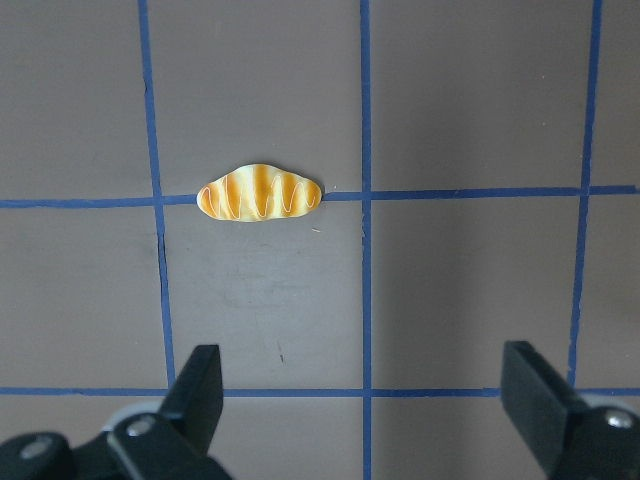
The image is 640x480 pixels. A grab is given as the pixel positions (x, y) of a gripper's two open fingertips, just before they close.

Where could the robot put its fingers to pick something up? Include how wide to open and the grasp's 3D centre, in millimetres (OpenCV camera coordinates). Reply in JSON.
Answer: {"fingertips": [[255, 154], [266, 227]], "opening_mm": 82, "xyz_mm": [-75, -52, 523]}

